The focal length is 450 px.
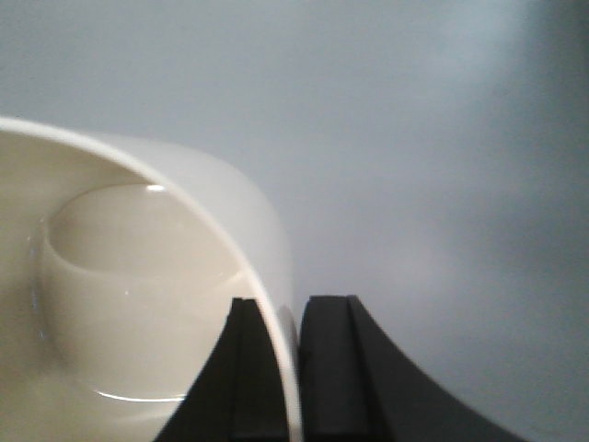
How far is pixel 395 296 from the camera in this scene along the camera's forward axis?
1.139 metres

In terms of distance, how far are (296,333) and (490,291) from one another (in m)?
1.188

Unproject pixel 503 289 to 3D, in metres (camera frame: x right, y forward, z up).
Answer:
(0.536, 1.173, -0.214)

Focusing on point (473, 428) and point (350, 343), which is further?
point (350, 343)

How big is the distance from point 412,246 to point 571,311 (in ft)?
1.401

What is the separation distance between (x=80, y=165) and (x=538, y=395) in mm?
1184

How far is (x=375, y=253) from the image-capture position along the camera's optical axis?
111.5cm

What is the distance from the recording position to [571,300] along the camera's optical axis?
1.165 meters

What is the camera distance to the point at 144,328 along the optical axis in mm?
166

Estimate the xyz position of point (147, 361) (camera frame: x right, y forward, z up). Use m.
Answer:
(-0.052, 0.164, -0.056)

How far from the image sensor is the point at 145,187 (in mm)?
160

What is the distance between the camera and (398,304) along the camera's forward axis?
3.723 ft

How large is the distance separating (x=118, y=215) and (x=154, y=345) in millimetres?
48

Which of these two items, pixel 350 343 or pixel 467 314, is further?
pixel 467 314

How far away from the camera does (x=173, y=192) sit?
0.164 meters

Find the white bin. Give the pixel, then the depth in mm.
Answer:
(138,267), 167 mm

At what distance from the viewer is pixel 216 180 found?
12.04 inches

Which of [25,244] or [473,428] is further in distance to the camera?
[25,244]
